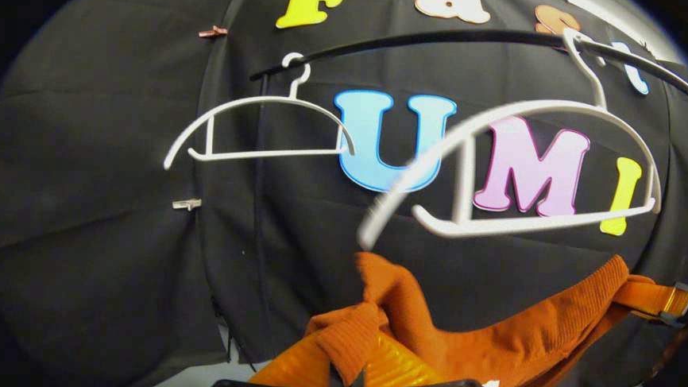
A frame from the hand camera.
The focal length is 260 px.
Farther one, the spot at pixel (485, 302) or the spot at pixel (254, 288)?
the spot at pixel (254, 288)
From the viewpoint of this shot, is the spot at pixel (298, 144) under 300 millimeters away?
nope
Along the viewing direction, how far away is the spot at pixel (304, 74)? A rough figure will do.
That's 395 millimeters.
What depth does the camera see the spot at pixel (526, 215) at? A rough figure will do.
It's about 604 millimeters away.
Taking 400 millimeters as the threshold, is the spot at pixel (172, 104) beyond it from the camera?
yep
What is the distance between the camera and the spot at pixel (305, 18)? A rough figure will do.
About 633 millimeters.
